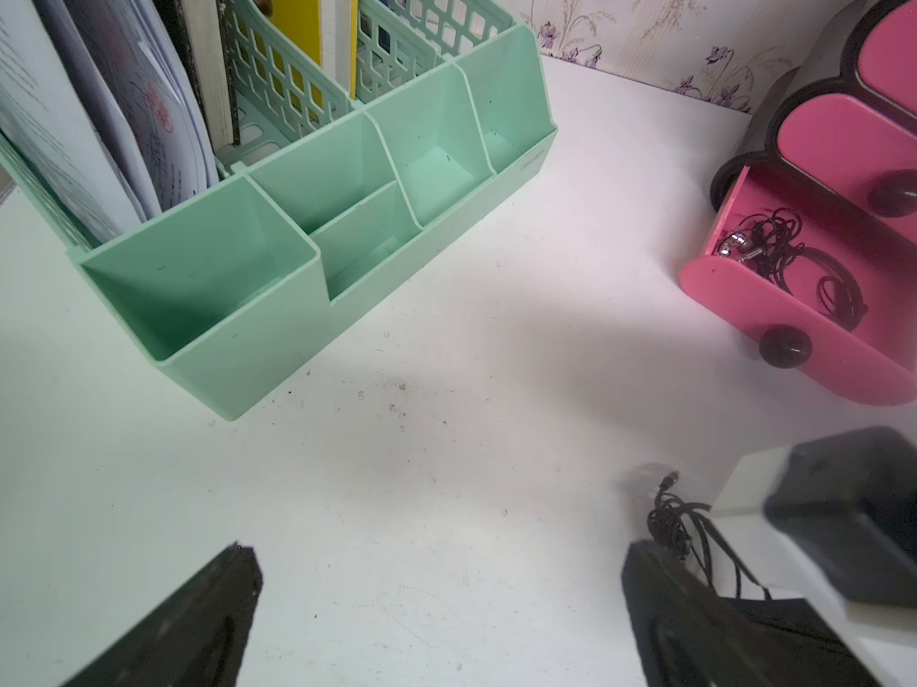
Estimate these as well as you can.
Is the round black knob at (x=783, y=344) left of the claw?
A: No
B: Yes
A
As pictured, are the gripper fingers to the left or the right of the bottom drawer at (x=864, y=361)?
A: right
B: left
B
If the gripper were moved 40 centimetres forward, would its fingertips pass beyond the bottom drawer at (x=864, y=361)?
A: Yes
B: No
A
